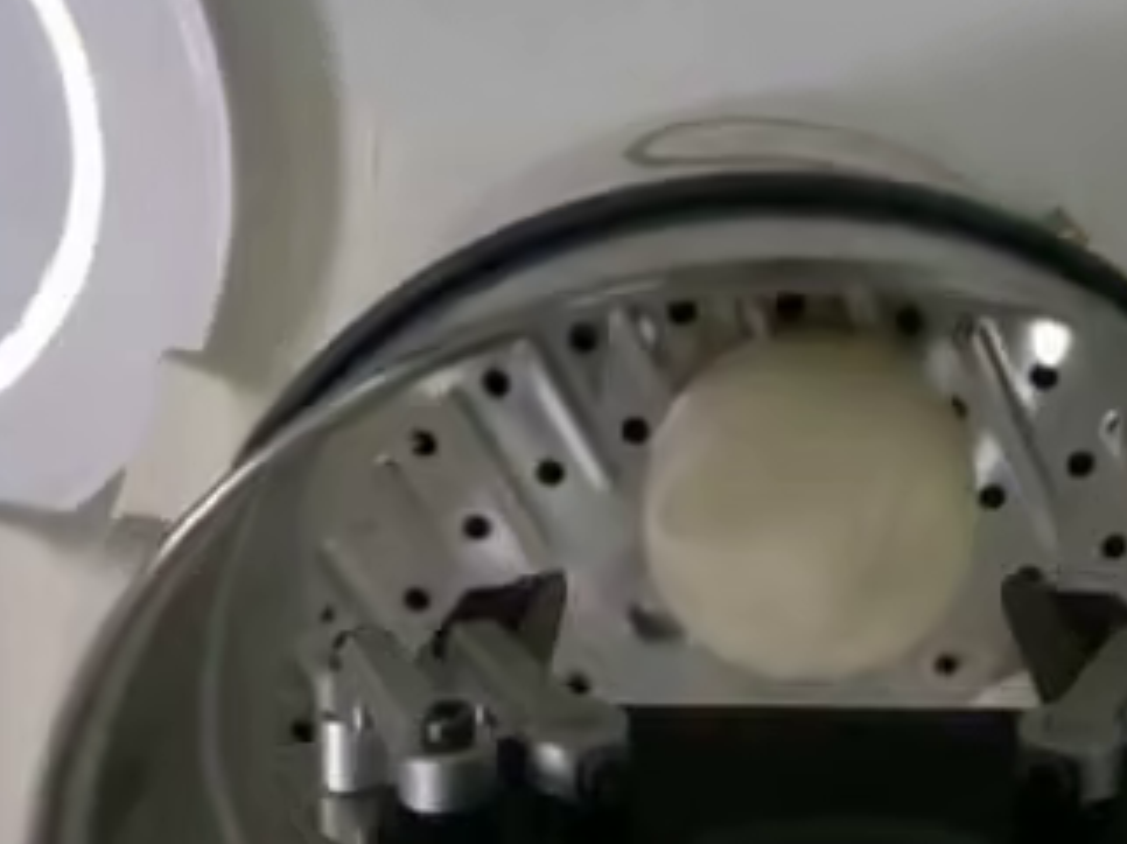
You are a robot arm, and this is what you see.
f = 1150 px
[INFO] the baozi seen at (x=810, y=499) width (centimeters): 7.0
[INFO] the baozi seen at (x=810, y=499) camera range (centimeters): 23.0
